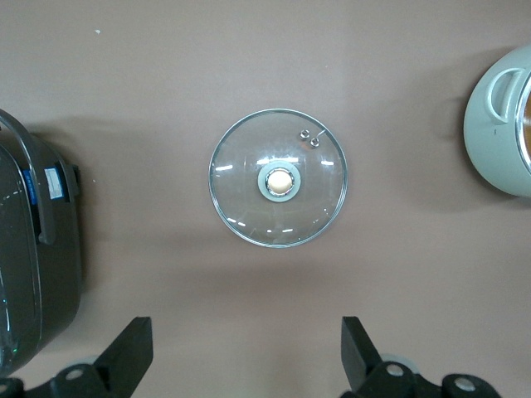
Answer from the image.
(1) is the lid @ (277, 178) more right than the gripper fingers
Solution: Yes
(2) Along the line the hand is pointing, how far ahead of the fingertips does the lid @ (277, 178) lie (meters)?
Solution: About 0.363 m along the axis.
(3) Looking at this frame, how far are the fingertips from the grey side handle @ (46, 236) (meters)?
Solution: Around 0.389 m, I'd say.
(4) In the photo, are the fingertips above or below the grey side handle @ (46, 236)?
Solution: The fingertips appear below the grey side handle @ (46, 236) in the photo.
